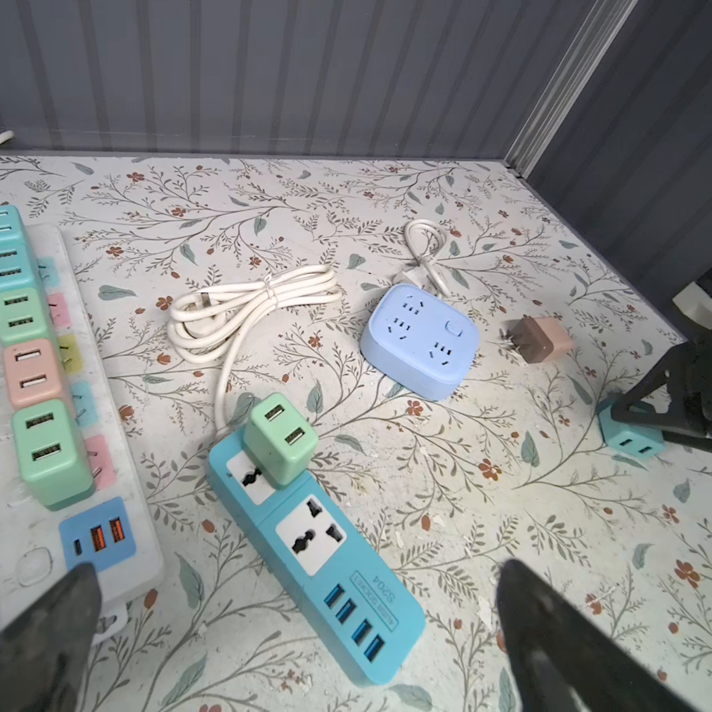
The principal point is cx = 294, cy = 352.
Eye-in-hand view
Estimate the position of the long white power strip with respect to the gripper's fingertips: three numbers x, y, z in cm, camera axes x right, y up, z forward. (-13.9, -5.0, 11.5)
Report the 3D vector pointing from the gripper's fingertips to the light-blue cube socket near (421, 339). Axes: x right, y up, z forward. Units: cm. (11.4, 6.5, 27.1)
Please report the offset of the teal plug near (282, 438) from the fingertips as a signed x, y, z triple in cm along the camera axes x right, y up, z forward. (-0.8, 0.6, 13.6)
